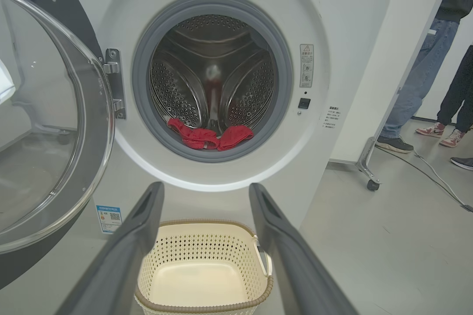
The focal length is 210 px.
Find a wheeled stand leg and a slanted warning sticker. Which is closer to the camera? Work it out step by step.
Wheeled stand leg: pixel (374, 182), depth: about 103.2 cm
Slanted warning sticker: pixel (306, 48), depth: about 39.2 cm
Comparison: 39.2 < 103.2
Closer to the camera: slanted warning sticker
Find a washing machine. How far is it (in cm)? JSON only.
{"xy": [59, 99], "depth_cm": 28.2}
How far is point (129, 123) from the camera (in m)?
0.466
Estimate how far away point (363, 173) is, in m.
1.139
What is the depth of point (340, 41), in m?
0.373
